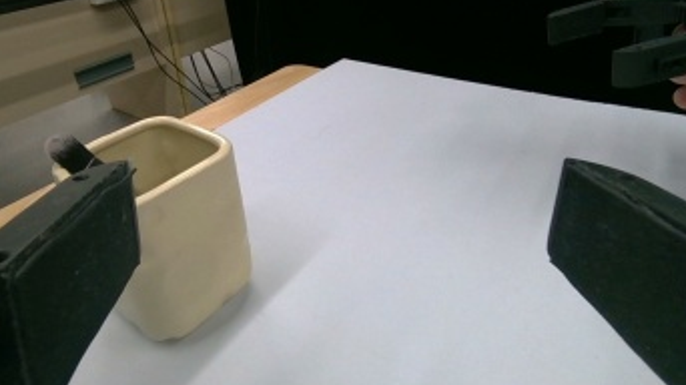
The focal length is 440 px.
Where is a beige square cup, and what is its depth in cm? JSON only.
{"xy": [193, 271], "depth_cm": 24.2}
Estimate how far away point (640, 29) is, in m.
0.309
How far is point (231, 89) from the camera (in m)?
2.069
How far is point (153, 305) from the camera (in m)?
0.234
